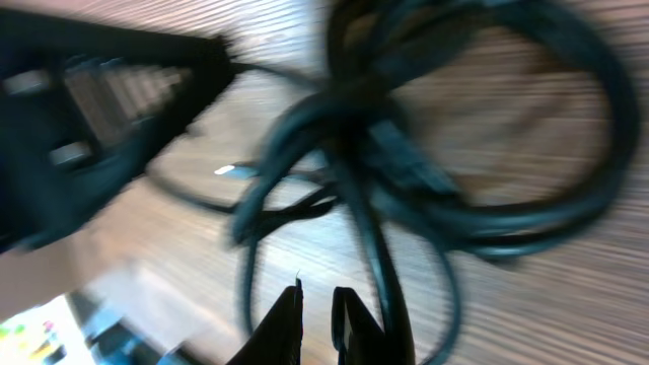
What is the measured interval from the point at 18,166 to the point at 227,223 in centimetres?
19.0

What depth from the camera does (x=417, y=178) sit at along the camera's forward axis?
157 mm

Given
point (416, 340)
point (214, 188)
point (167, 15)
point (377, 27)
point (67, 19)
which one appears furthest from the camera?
point (214, 188)

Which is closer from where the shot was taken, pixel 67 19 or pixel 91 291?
pixel 67 19

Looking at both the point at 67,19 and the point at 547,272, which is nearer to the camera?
the point at 67,19

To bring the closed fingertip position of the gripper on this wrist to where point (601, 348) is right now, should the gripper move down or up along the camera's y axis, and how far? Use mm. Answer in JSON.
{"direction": "down", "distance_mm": 36}

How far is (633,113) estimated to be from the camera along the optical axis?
0.358 ft

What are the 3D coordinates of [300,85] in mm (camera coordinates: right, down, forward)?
(-12, -54, 185)

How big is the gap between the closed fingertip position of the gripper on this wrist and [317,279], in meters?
0.142

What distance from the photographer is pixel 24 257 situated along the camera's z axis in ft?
2.008

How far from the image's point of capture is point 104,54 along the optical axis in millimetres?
98

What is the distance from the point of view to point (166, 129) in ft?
0.361

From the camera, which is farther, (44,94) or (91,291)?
(91,291)

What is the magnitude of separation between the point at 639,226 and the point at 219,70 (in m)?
0.163

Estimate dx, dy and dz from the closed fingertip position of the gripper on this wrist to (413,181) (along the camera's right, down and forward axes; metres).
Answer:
(0.044, -0.035, 0.063)

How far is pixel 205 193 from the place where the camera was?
0.922ft

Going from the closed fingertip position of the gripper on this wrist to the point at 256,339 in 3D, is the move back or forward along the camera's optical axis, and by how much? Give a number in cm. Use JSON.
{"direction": "back", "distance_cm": 3.1}

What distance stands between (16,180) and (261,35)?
0.457ft

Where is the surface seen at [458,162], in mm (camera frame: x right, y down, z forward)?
(62, -9, 148)

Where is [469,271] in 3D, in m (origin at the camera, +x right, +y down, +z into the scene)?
(0.074, 0.045, 0.163)

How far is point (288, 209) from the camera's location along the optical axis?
0.211 metres

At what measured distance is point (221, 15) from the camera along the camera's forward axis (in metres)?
0.202

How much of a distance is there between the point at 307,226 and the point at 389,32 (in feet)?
0.420

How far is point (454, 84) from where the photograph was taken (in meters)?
0.138

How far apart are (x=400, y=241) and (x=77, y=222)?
14.5 centimetres

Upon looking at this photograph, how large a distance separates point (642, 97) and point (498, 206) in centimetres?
6.0

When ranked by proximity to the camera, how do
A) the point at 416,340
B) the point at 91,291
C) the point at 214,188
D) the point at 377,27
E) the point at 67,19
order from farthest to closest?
the point at 91,291, the point at 214,188, the point at 416,340, the point at 377,27, the point at 67,19
